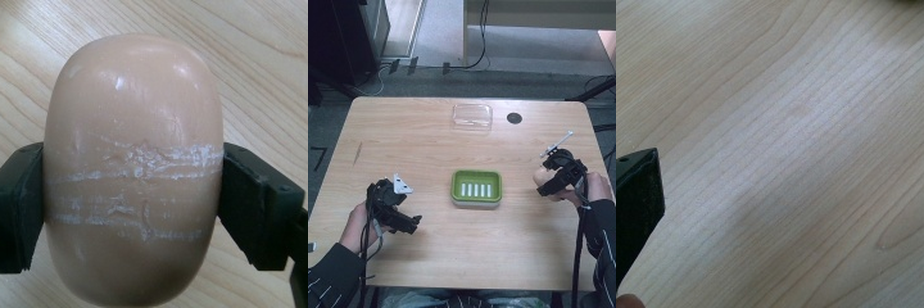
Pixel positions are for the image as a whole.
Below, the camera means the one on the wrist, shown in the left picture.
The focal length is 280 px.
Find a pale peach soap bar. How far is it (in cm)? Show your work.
Pixel: (134, 171)
Endpoints: (44, 170), (221, 170)
Span in the image = 221 - 44 = 177 px
Physical span: about 5.4 cm
Distance = focal length * physical span / span in the image = 280 * 5.4 / 177 = 8.5 cm
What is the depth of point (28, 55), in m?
0.160
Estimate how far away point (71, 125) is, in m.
0.080
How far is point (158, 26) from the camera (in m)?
0.165
